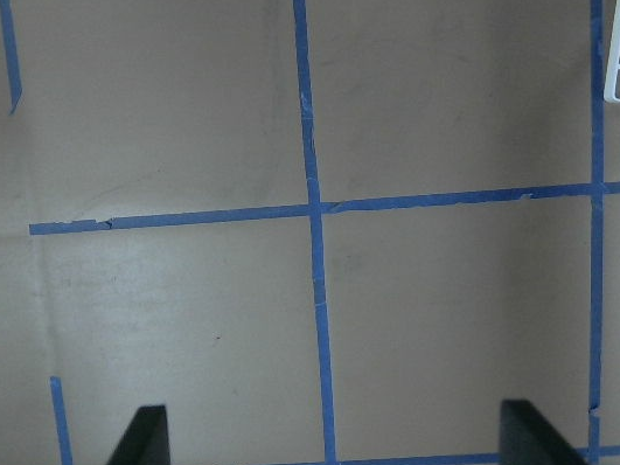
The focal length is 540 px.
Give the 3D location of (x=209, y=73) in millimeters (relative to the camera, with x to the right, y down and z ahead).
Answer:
(-83, -132, 445)

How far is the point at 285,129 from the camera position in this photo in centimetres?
45.3

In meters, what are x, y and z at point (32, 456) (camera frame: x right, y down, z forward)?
(-0.260, 0.210, 0.503)

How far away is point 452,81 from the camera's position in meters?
0.45

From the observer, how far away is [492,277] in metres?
0.48

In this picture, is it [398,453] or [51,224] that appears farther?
[398,453]

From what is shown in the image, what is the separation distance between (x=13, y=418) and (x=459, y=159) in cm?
46.5

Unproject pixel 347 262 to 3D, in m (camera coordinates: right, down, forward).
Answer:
(0.032, 0.026, 0.473)

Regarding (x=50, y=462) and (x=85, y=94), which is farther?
(x=50, y=462)

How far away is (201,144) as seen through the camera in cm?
45.5

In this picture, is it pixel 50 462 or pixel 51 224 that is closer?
pixel 51 224

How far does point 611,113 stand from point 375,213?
20.9cm

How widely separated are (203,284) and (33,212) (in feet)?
0.53

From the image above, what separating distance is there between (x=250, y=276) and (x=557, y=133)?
284mm

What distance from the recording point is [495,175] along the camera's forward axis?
46.1cm

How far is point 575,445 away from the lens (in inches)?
19.80

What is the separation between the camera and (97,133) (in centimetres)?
45.3

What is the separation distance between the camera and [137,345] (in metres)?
0.48

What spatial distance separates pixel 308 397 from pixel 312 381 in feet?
0.05

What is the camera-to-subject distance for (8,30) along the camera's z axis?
43.8 centimetres

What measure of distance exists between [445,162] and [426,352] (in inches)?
6.57
